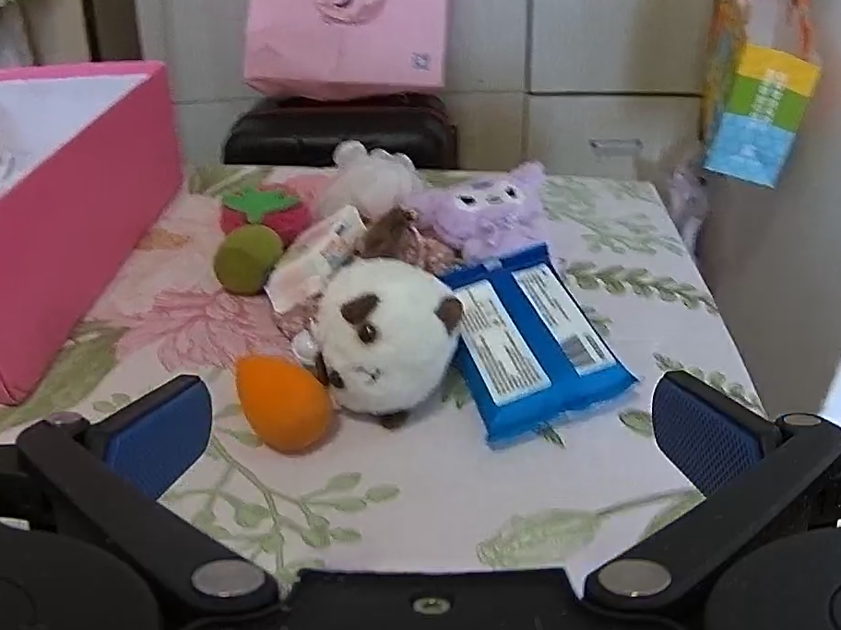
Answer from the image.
Input: Out of the white plush and the orange toy, which is bigger in real life? Format: JSON
Output: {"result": "white plush"}
Input: Which way must the white plush move to reach the pink box near [51, 237], left or right? Format: JSON
Output: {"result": "left"}
Input: quick one: in the image, would the blue packs go down or up to get to the pink box near [51, 237]? Format: JSON
Output: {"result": "up"}
Input: Which way, left or right, should the blue packs be dragged across the image to reach the pink box near [51, 237]? Format: JSON
Output: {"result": "left"}
Input: To reach the pink box near [51, 237], does the orange toy need to go left or right, judging by the image? Format: JSON
Output: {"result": "left"}
Input: With respect to the image's vertical axis, is the orange toy displaced down or up from the pink box near [51, 237]? Format: JSON
Output: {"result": "down"}
